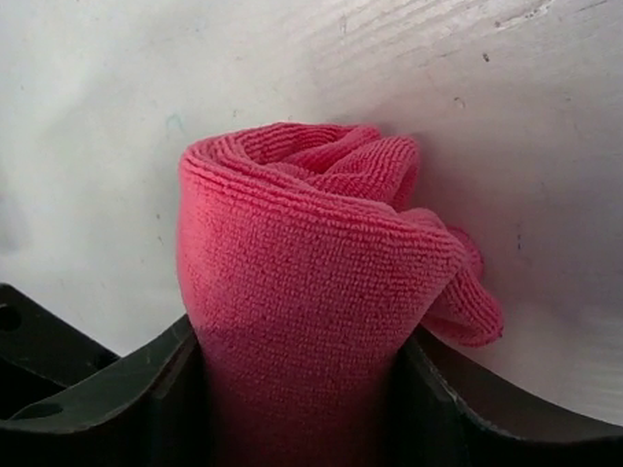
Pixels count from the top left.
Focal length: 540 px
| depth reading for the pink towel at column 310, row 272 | 0.101 m |
